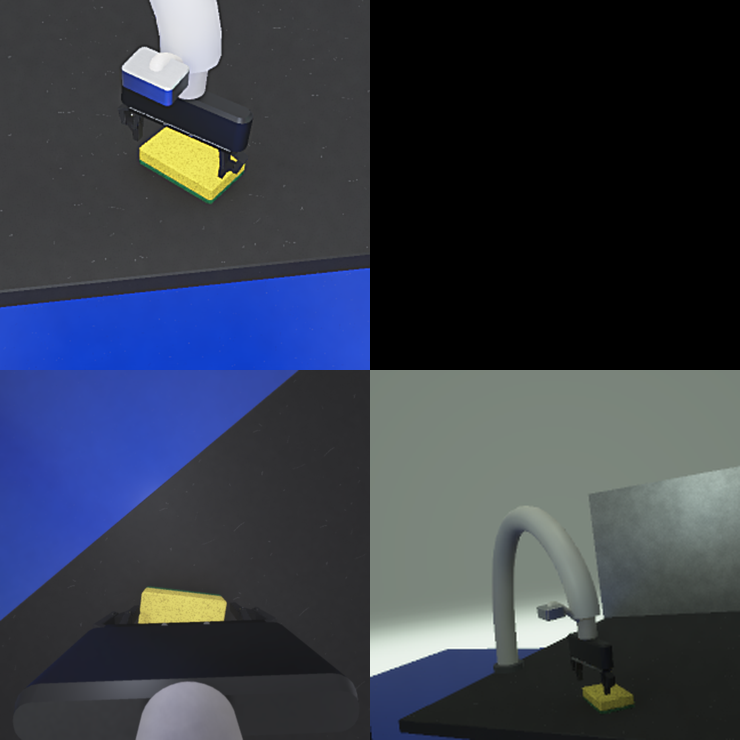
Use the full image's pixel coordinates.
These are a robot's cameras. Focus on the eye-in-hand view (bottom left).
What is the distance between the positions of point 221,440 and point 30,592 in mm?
1640

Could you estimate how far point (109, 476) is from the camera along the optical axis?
1053 mm

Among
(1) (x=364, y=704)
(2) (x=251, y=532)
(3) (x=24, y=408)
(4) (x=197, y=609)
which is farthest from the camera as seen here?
(3) (x=24, y=408)

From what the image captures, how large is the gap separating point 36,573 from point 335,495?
5.498 ft

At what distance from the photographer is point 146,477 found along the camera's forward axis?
3.504 feet

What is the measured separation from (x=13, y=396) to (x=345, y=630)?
2.109 meters

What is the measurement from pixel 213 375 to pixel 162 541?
5.335 ft

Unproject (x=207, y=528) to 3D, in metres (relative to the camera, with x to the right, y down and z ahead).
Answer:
(0.033, -0.039, 0.196)

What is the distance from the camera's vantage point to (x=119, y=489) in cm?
106.4

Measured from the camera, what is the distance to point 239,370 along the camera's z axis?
104.6 cm

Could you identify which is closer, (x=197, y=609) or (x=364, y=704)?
(x=197, y=609)

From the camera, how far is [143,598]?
0.172 meters

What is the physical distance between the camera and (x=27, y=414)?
992mm

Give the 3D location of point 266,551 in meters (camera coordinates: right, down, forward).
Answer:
(0.123, -0.005, 0.203)

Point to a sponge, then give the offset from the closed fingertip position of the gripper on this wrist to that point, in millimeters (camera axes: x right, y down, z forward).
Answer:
[179,606], offset (-7, 3, 14)

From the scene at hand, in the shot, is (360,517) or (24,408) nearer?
(360,517)

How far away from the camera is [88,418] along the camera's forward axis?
101.6 centimetres

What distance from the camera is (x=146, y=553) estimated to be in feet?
0.636
